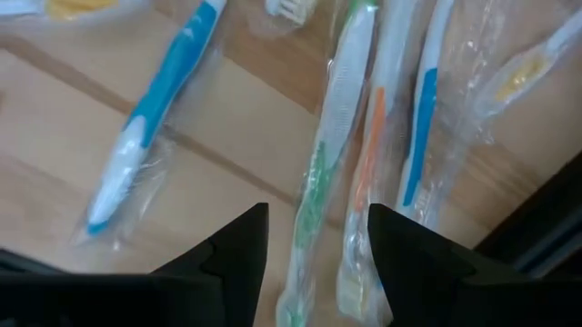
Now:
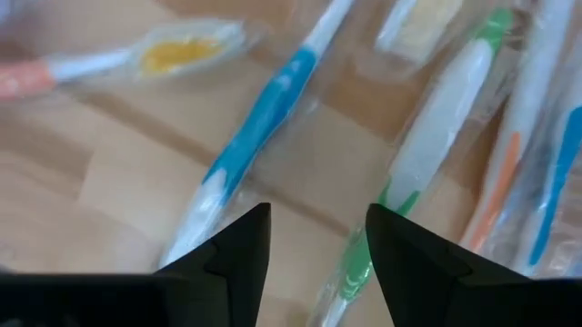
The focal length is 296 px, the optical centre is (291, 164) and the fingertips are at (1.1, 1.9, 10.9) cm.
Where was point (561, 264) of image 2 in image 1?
[423, 203]
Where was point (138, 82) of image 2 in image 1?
[47, 26]
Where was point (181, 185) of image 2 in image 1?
[103, 132]
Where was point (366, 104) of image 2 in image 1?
[261, 58]
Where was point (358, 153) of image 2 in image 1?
[260, 103]
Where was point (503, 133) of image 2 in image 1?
[372, 89]
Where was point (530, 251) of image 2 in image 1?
[404, 193]
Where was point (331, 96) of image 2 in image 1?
[230, 49]
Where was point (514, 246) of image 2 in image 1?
[395, 192]
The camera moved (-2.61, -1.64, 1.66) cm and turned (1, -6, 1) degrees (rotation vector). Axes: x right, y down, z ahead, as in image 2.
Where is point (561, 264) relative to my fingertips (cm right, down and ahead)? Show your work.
In image 1: (423, 203)
Lens distortion: small
With the camera's turn undone = (423, 203) rotated by (-1, 6, -1) degrees = (463, 208)
Disparity in x = 463 - 561 = -98 px
Pixels from centre = 463 - 291 = 172 px
Depth = (focal length * move right - pixels from centre * move ahead) / disparity = (296 * (-2.61) - 172 * 1.66) / (-98) = (-772.56 - 285.52) / (-98) = -1058.08 / (-98) = 10.8 cm
Right of the camera ≈ 10.0 cm
Down from the camera ≈ 3.7 cm
Offset = (right, down, depth) - fingertips = (10.0, 3.7, 10.8) - (1.1, 1.9, 10.9) = (8.9, 1.8, -0.1) cm
Between the fingers? no
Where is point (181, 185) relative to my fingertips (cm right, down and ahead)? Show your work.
In image 1: (103, 132)
Lens distortion: small
With the camera's turn undone = (103, 132) rotated by (-1, 6, -1) degrees = (144, 142)
Disparity in y = 142 - 185 = -43 px
Pixels from centre = 142 - 164 = -22 px
Depth = (focal length * move down - pixels from centre * move ahead) / disparity = (296 * (-1.64) - (-22) * 1.66) / (-43) = (-485.44 - (-36.52)) / (-43) = -448.92 / (-43) = 10.4 cm
Right of the camera = (x - centre x) * depth / focal length = (181 - 291) * 10.4 / 296 = -3.9 cm
Down from the camera = (y - centre y) * depth / focal length = (185 - 164) * 10.4 / 296 = 0.7 cm
Offset = (right, down, depth) - fingertips = (-3.9, 0.7, 10.4) - (1.1, 1.9, 10.9) = (-5.0, -1.2, -0.5) cm
Between the fingers? maybe
